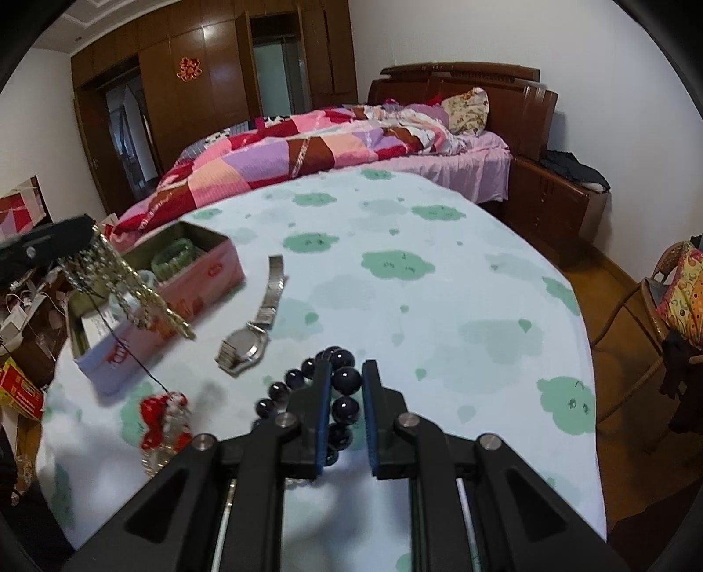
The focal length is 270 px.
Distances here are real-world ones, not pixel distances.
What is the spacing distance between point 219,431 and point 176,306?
0.122 metres

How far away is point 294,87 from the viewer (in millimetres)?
2816

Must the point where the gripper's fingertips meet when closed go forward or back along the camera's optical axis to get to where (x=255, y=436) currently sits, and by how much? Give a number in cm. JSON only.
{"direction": "back", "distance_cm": 6.0}

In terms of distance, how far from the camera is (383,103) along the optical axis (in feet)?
6.641

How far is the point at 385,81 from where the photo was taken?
2.039 metres

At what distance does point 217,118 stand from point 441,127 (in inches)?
105.91

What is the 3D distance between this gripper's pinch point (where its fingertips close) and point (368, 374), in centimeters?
2.5

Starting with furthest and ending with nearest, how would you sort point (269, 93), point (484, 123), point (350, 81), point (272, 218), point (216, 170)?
point (269, 93) > point (350, 81) > point (484, 123) > point (216, 170) > point (272, 218)

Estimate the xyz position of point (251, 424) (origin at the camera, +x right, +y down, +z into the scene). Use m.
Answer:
(-0.059, 0.080, 0.154)

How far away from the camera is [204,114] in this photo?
2282mm

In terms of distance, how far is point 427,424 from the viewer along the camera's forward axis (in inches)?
2.95

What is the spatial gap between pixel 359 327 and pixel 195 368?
137mm

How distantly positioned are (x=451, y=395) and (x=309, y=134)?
1203 millimetres

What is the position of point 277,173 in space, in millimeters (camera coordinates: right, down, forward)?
(-245, -468, 898)

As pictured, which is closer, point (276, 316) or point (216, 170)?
point (276, 316)

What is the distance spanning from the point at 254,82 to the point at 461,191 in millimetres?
2635

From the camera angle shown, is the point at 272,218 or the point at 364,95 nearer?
the point at 272,218

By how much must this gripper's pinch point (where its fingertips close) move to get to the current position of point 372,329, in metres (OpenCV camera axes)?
(0.021, -0.014, 0.074)

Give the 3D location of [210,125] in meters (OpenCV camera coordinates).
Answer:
(-1.575, -2.075, 2.408)

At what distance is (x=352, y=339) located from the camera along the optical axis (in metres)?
0.198

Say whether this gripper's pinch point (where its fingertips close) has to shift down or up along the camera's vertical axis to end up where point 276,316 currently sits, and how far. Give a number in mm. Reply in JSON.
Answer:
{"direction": "up", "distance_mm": 23}

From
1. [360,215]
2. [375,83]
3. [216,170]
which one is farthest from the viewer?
[375,83]

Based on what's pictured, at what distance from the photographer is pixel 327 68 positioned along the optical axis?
244.8cm

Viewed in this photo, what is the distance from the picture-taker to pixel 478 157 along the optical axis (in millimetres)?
1121

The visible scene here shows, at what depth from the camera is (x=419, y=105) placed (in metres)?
1.329

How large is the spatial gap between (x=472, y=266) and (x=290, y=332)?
0.179 meters
